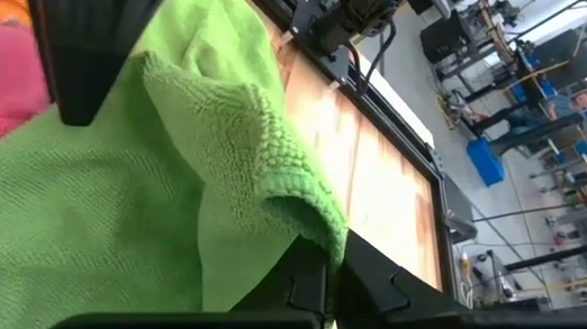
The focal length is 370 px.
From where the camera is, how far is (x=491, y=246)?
352.1 centimetres

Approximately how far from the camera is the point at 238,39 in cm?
36.8

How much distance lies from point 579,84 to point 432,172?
4.407 meters

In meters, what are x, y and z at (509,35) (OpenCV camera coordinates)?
(2.705, -1.611, 4.555)

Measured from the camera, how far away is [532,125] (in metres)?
4.099

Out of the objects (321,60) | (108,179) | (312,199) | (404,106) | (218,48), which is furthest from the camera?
(404,106)

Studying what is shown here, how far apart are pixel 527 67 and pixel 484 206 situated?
5.363 ft

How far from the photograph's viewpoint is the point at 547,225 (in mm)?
4980

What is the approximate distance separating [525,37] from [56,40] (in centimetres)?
545.1

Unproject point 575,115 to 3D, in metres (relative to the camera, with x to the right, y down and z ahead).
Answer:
(2.995, -0.524, 3.842)

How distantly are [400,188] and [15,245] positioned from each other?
56.2cm

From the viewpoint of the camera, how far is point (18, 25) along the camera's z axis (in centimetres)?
22.6

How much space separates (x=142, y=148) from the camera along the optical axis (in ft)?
0.595

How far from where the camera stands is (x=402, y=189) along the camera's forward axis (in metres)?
0.625

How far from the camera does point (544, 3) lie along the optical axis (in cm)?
449.5

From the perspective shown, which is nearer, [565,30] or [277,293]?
[277,293]

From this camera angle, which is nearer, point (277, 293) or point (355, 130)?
point (277, 293)

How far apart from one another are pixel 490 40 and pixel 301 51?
4725 millimetres

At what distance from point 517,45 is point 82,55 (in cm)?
508.2

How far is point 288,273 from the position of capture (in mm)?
72

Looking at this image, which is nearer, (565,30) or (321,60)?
(321,60)

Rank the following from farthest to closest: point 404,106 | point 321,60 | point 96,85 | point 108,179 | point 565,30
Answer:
point 565,30 > point 404,106 > point 321,60 > point 108,179 > point 96,85

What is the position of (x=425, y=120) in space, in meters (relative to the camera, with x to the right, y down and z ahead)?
(1.330, -0.438, 3.672)
